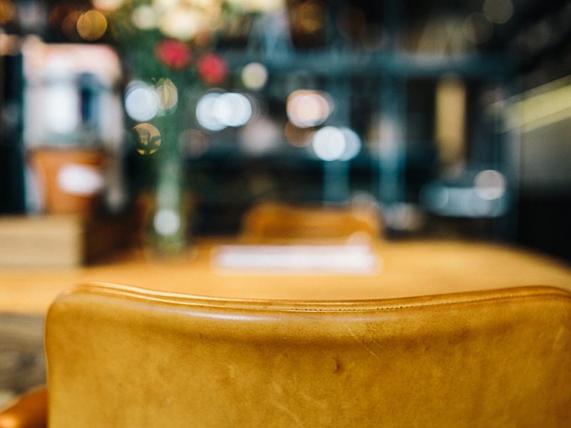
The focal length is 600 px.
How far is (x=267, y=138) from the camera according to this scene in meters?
6.53

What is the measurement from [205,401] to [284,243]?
1.44 metres

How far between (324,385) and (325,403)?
0.06 feet

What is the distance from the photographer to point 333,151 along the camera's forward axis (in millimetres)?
7284

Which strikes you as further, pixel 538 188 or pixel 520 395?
pixel 538 188

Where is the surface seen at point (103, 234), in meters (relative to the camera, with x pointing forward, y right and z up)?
(1.69, -0.50, -0.06)

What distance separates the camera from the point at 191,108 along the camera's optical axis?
185 cm

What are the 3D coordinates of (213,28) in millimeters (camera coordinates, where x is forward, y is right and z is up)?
(1735, -202, 525)

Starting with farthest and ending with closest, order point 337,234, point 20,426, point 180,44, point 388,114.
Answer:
1. point 388,114
2. point 337,234
3. point 180,44
4. point 20,426

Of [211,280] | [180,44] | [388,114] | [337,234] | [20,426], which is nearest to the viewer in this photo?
[20,426]

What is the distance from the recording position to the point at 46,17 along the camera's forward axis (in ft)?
8.99

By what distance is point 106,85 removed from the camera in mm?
2664

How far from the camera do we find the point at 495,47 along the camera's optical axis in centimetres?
849

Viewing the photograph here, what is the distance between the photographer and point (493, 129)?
9.46 meters

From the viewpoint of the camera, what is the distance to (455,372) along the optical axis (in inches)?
20.9

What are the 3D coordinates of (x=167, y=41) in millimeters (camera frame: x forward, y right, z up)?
(1619, -309, 453)

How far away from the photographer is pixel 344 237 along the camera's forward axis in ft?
7.96

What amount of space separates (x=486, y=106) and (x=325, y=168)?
4.68m

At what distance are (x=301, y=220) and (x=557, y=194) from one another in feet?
17.8

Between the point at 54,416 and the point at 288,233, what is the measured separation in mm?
1871

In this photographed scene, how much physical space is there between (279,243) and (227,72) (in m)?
0.59

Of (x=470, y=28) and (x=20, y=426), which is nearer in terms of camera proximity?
(x=20, y=426)

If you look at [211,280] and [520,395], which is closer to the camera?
[520,395]
